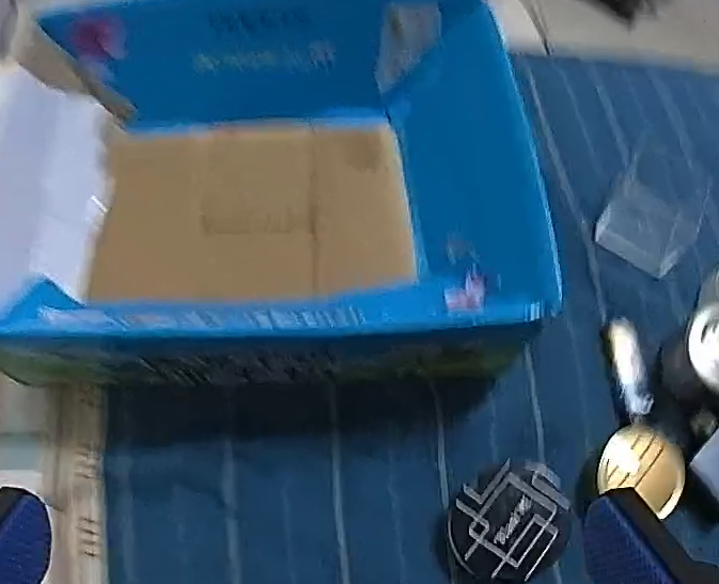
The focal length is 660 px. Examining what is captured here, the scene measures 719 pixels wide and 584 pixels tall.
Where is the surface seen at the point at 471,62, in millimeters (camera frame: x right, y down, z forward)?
(77, -154, 419)

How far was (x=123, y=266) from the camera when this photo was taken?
42.7cm

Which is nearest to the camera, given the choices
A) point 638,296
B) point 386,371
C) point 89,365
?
point 89,365

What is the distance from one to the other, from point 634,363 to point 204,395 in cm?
28.4

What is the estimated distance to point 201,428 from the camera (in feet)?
1.27

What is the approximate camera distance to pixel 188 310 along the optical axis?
417 millimetres

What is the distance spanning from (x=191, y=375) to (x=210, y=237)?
0.358 ft

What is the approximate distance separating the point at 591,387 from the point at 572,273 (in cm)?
8.3

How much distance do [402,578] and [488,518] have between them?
62mm

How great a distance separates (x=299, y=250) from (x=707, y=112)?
0.40 meters

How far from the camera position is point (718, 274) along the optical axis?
16.53 inches

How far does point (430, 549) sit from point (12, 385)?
289 mm

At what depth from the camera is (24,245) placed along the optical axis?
0.39 metres

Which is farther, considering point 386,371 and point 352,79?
point 352,79

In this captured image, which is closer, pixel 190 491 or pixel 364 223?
pixel 190 491

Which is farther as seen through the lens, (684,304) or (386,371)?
(684,304)

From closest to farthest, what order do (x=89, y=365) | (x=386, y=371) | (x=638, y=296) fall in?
(x=89, y=365) → (x=386, y=371) → (x=638, y=296)

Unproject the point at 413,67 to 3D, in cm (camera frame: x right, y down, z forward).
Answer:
(4.1, -16.1, 45.1)

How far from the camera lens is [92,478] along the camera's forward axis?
0.37 metres

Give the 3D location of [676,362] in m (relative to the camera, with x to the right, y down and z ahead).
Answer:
(0.212, 0.046, 0.399)

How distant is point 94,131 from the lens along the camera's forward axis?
0.45 meters

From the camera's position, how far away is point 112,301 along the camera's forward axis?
0.42 m

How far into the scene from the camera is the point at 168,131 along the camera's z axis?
473mm
